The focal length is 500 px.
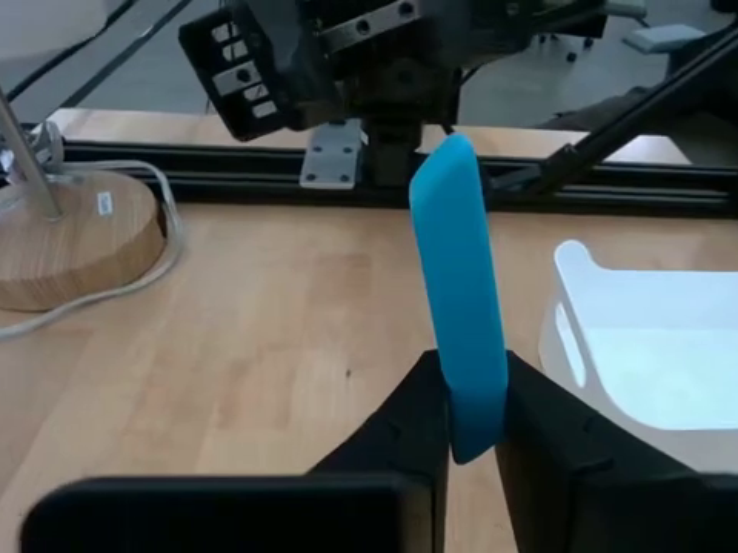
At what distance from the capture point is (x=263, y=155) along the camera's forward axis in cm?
50.3

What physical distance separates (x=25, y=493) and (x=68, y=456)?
0.94 inches

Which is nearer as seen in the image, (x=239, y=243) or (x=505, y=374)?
(x=505, y=374)

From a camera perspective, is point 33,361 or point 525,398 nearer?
point 525,398

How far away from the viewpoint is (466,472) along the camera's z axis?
0.918 feet

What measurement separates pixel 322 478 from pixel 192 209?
0.465 metres

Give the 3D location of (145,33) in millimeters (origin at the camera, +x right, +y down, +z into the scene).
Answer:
(-1376, -1510, 3230)

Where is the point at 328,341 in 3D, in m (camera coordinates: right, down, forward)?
(-0.028, 0.046, 0.353)

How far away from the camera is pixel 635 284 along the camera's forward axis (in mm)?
327

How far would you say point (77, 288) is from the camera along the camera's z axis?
14.58 inches

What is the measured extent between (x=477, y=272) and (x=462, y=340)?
0.012m

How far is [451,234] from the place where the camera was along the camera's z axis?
80 mm

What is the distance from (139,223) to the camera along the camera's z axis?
15.79 inches

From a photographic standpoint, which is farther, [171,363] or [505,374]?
[171,363]

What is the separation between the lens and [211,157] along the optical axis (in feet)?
1.640

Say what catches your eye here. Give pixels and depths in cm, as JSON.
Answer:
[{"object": "light-blue oblong block", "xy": [458, 292], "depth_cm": 8.2}]

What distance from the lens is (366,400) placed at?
31.7cm

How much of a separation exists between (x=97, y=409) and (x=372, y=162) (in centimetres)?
28.6
